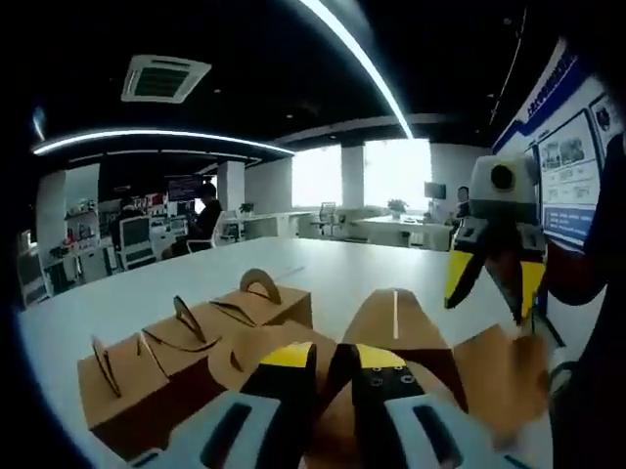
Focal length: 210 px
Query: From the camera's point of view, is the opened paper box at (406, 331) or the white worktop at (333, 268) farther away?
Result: The white worktop is farther.
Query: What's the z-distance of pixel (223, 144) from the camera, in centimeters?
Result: Depth: 406.8 centimeters.
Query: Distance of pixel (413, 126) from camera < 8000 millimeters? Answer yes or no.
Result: yes
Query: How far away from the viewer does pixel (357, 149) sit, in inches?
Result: Roughly 180.3 inches.
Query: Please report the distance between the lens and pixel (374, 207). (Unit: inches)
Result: It's 182.4 inches away.
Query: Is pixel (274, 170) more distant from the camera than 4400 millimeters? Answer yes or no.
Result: yes
